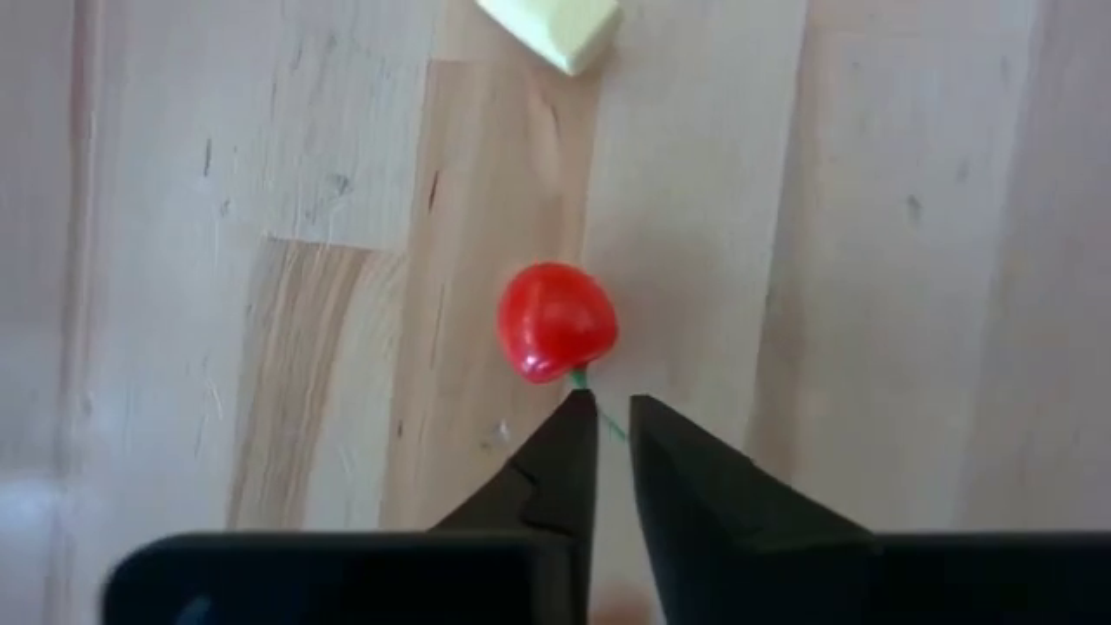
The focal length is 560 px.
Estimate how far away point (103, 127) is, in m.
0.151
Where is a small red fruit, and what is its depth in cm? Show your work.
Pixel: (556, 322)
Opposite edges: (520, 373), (588, 275)
Span in pixels = sqrt((588 - 520)**2 + (373 - 275)**2) = 119 px
Real span ~ 2.7 cm
Distance from the camera = focal length * real span / span in pixels = 560 * 2.7 / 119 = 12.7 cm
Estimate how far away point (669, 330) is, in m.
0.131
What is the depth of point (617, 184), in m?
0.131
